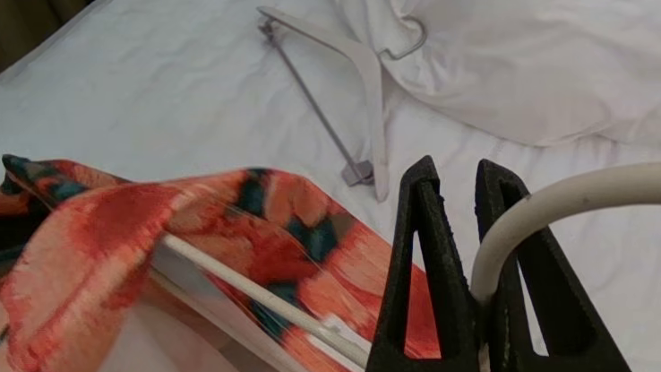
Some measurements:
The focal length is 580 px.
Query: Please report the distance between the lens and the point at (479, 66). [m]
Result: 0.930 metres.
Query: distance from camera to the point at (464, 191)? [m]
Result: 0.932 metres.
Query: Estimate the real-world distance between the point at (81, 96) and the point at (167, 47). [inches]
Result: 6.6 inches.
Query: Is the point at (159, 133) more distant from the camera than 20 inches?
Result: Yes.
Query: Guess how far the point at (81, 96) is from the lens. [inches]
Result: 40.3 inches.
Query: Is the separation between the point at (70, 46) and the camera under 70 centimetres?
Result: No.
